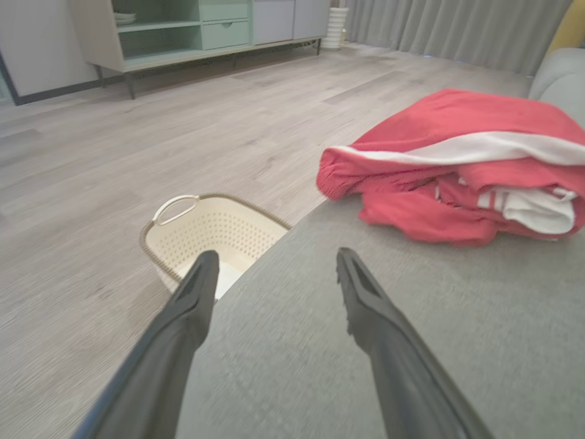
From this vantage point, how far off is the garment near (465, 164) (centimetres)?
23.9 cm
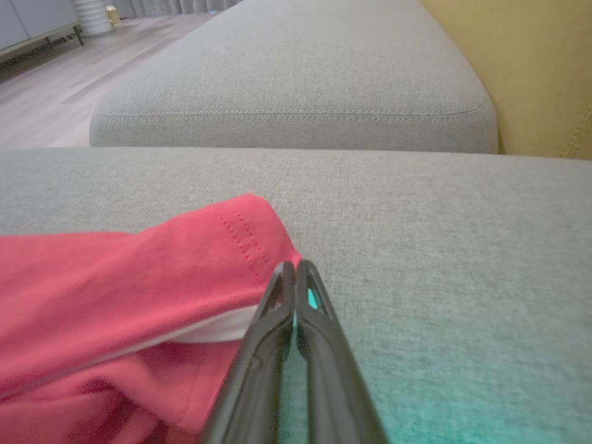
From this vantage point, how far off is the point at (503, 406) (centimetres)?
7.8 cm
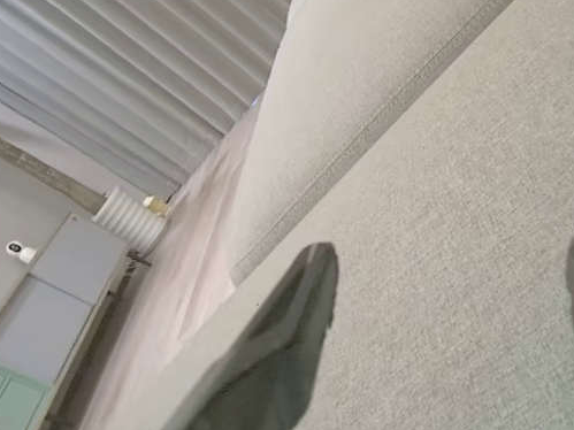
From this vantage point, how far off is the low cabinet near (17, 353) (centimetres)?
265.8 cm
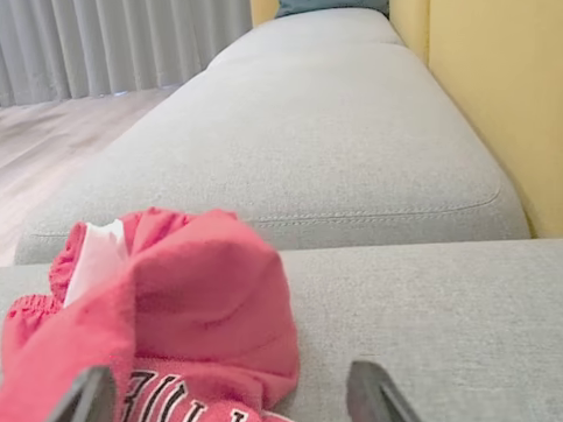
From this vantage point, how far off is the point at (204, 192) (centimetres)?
62.3 cm
